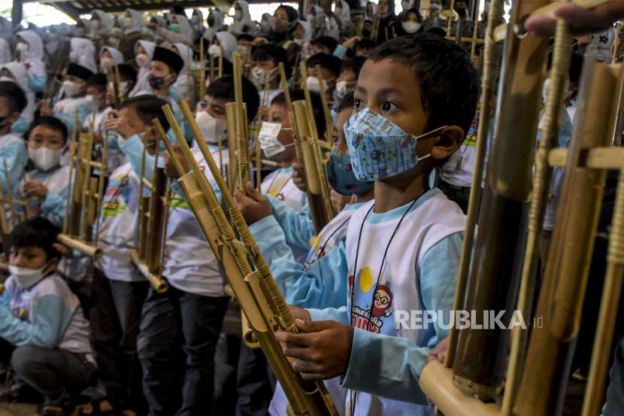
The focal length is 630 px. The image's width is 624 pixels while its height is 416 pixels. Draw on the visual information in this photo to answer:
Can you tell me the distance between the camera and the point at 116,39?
891 centimetres

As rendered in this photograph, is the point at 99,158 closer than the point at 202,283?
No

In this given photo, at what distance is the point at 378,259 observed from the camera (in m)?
1.08

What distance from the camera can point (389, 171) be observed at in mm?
1086

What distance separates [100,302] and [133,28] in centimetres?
771

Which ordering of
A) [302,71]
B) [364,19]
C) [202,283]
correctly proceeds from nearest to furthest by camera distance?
[302,71]
[202,283]
[364,19]

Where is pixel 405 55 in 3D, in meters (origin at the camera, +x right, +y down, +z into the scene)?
(0.16, -0.26, 1.08)

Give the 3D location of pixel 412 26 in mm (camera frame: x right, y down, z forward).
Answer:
(1114, -2011, 6969)

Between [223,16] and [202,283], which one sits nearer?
[202,283]

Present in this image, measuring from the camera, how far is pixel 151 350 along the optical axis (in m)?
2.52

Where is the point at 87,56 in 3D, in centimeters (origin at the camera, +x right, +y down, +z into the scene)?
(-277, -188, 775)

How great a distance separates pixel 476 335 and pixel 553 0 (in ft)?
0.96

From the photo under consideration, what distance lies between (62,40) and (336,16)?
354cm

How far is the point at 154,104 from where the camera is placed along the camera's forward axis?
2.99m

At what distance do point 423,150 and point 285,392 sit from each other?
470mm

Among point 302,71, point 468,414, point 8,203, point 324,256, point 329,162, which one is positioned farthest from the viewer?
point 8,203

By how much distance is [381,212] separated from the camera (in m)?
1.16

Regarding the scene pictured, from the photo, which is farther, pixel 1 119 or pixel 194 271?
pixel 1 119

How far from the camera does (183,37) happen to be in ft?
29.3

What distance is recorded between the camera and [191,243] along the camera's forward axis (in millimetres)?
2596

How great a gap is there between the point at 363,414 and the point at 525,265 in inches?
25.7

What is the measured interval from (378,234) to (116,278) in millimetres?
1941

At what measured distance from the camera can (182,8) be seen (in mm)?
10336
